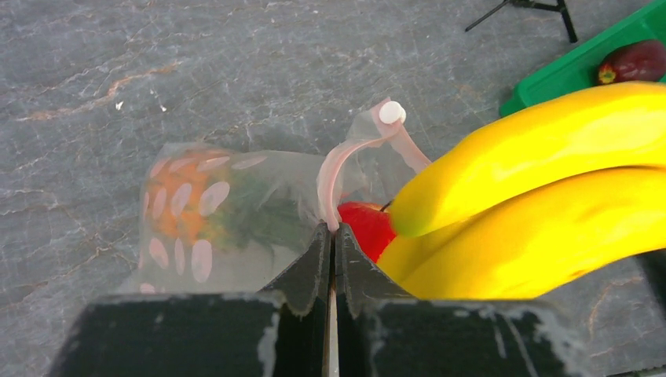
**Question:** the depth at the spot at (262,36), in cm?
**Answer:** 43.2 centimetres

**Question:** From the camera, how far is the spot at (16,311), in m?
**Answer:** 0.335 metres

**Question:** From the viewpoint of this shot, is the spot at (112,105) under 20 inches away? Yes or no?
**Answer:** Yes

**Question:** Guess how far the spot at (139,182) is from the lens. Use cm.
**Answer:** 37.5 centimetres

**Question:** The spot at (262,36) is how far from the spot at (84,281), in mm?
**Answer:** 346 millimetres

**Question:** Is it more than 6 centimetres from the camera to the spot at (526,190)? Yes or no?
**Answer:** Yes

